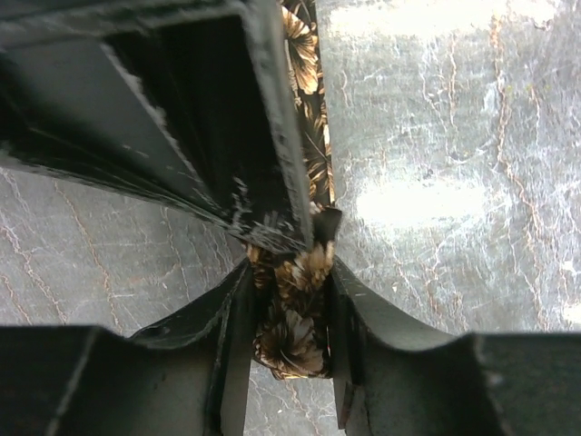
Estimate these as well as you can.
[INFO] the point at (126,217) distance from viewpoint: 14.8cm
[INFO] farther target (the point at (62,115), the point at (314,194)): the point at (314,194)
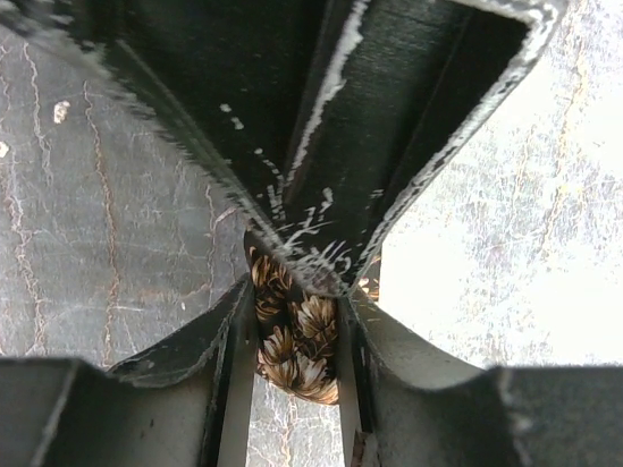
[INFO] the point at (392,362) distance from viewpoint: 7.6cm
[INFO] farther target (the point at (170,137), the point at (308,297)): the point at (308,297)
